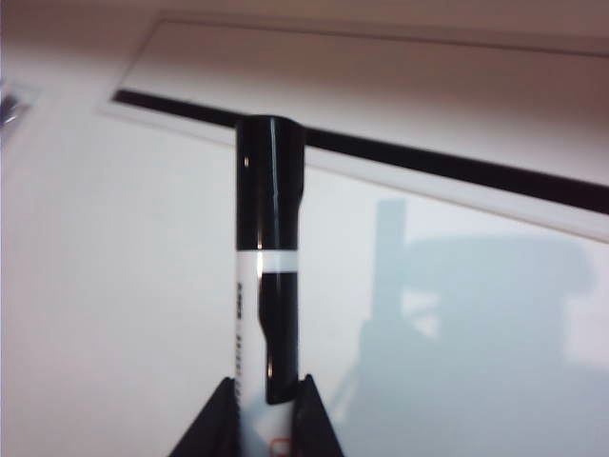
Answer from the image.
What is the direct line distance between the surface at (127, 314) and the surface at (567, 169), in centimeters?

27.4 cm.

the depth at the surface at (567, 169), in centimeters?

22.2 cm.

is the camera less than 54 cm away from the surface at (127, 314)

Yes.

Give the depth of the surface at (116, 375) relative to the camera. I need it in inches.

10.6 in.

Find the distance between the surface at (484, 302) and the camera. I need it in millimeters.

211 mm.

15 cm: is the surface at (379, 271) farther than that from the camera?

Yes.

